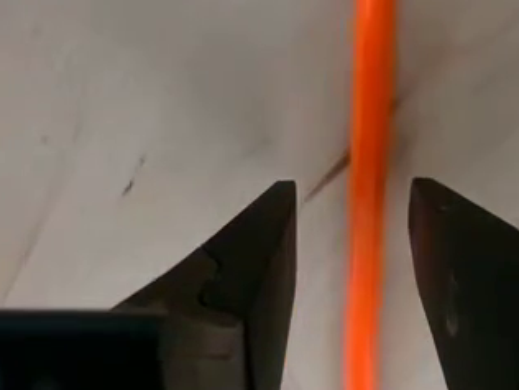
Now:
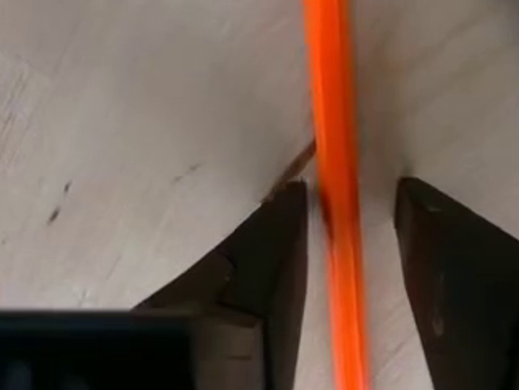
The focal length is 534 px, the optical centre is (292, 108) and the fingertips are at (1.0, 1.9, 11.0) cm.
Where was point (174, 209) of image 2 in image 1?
[237, 187]
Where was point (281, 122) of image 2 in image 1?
[342, 105]
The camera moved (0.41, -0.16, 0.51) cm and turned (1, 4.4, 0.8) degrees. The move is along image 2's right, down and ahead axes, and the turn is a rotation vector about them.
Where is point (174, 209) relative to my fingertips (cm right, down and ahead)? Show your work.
Same point in image 1: (237, 187)
Lens distortion: small
Without the rotation = (237, 187) rotated by (-1, -4.4, -0.8) degrees = (196, 199)
Shift in x = 196 − 174 = 22 px
Pixels from centre = 196 − 292 = -96 px
Depth = (focal length × move right − pixels from centre × move ahead) / shift = (534 × 0.41 − (-96) × 0.51) / 22 = (218.94 − (-48.96)) / 22 = 267.9 / 22 = 12.2 cm
Right of the camera = (x − centre x) × depth / focal length = (174 − 292) × 12.2 / 534 = -2.7 cm
Down from the camera = (y − centre y) × depth / focal length = (209 − 108) × 12.2 / 534 = 2.3 cm
From the fingertips = (right, down, depth) − fingertips = (-2.7, 2.3, 12.2) − (1.0, 1.9, 11.0) = (-3.7, 0.4, 1.2) cm
Is that point where the fingertips would close? maybe
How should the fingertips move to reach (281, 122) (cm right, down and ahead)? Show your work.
Same point in image 1: (342, 105)
Lens distortion: small
Without the rotation = (342, 105) rotated by (-1, -4.4, -0.8) degrees = (301, 114)
Shift in x = 301 − 281 = 20 px
Pixels from centre = 301 − 292 = 9 px
Depth = (focal length × move right − pixels from centre × move ahead) / shift = (534 × 0.41 − 9 × 0.51) / 20 = (218.94 − 4.59) / 20 = 214.35 / 20 = 10.7 cm
Right of the camera = (x − centre x) × depth / focal length = (281 − 292) × 10.7 / 534 = -0.2 cm
Down from the camera = (y − centre y) × depth / focal length = (122 − 108) × 10.7 / 534 = 0.3 cm
From the fingertips = (right, down, depth) − fingertips = (-0.2, 0.3, 10.7) − (1.0, 1.9, 11.0) = (-1.2, -1.6, -0.3) cm
Is that point where the fingertips would close? maybe
